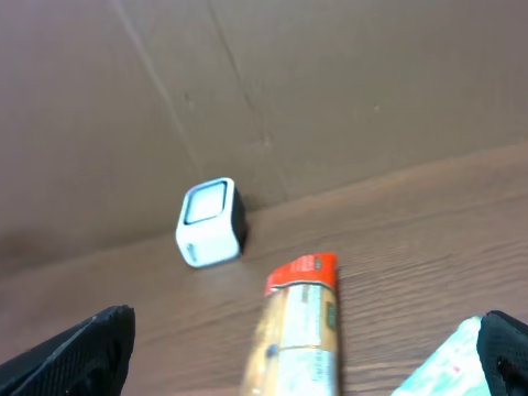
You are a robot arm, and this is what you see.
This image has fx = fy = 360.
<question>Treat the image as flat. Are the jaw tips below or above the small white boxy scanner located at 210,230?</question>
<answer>below</answer>
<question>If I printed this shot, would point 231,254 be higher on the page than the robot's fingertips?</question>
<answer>yes</answer>
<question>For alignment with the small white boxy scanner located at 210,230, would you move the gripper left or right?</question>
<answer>left</answer>
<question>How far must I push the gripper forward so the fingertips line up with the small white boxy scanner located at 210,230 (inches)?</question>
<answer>around 14.9 inches</answer>
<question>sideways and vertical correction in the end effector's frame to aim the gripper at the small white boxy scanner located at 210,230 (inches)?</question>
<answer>left: 5.7 inches, then down: 7.4 inches</answer>
